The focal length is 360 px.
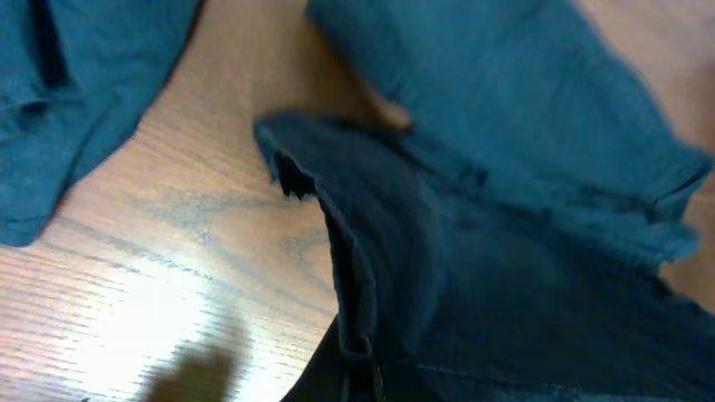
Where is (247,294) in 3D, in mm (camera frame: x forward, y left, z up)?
(298, 93, -76)

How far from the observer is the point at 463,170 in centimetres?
37.5

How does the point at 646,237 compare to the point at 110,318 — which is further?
the point at 646,237

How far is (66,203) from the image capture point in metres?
0.26

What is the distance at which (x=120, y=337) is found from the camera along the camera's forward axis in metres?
0.27

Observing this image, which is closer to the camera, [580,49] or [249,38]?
[249,38]

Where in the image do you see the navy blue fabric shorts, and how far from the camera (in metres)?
(504, 223), 0.390 metres

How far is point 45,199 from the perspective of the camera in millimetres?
243

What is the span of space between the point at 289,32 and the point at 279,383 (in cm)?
30.1

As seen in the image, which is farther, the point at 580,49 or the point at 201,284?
the point at 580,49

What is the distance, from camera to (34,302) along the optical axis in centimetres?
25.3

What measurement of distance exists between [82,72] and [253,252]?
0.572 ft

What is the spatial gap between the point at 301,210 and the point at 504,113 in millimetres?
236

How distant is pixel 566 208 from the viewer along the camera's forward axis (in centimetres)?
40.8

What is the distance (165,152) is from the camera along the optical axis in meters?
0.28

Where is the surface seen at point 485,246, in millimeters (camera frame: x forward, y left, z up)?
(371, -128, -46)

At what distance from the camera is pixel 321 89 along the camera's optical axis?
32.2 centimetres
